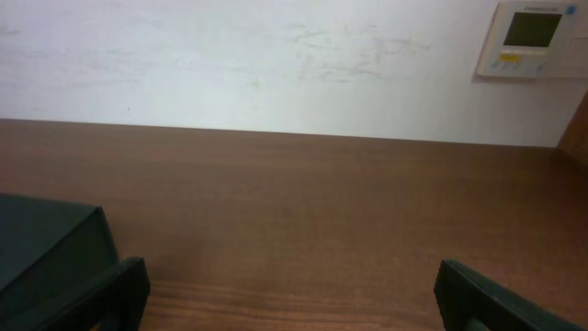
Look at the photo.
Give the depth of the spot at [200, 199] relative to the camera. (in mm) The camera is 415mm from the spot at [200, 199].
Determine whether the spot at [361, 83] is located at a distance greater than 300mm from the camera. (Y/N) Y
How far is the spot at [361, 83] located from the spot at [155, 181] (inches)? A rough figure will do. Close to 16in.
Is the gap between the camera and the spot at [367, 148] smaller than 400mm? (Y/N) N
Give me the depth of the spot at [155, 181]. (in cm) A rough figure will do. It's 45cm away.
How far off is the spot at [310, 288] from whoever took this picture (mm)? Estimated at 294mm.
